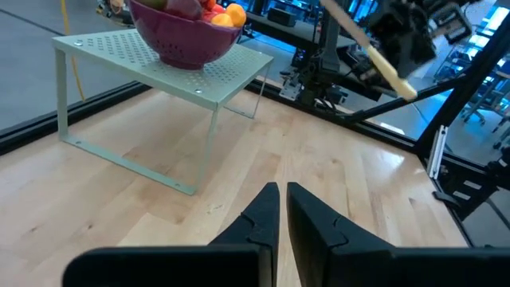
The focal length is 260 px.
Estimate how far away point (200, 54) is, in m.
0.326
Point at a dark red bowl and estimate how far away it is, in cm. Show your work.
Location: (190, 43)
Opposite edges: (136, 28), (226, 52)
Size in the image = √((226 − 136)² + (52 − 28)²) = 93 px
Real size ≈ 11.2 cm
Depth = focal length × real size / size in the image = 260 × 11.2 / 93 = 31.3 cm
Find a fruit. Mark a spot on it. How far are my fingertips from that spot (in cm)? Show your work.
Where the fingertips would meet: at (280, 191), depth ≈ 11.0 cm
Fruit: at (221, 20), depth ≈ 31.9 cm
Ahead = object depth − fingertip depth = 31.9 − 11.0 = 20.9 cm
Right of the fingertips ≈ -5.4 cm
Down from the fingertips ≈ -17.5 cm
Straight-line distance = √(ahead² + right² + down²) = √(20.9² + (-5.4)² + (-17.5)²) = 27.8 cm
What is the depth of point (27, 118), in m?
1.655
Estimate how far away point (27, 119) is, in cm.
164.9
